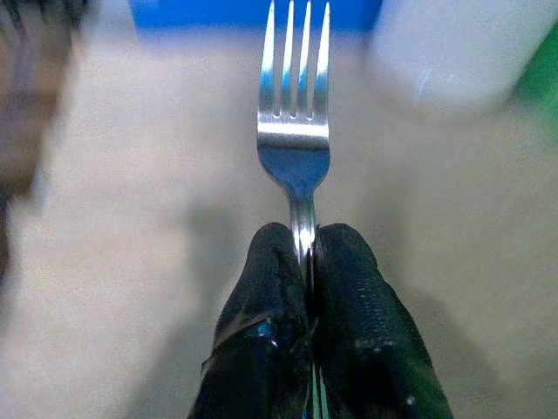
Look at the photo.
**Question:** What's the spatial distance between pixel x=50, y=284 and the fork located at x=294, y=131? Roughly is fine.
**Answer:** Approximately 15 cm.

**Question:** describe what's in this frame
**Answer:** Two black gripper fingers hold a silver fork by its handle over a pale surface, with blurry blue, white and green things near the top.

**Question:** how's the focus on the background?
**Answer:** Blurry and out of focus.

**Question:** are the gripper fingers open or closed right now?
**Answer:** The gripper fingers are closed together.

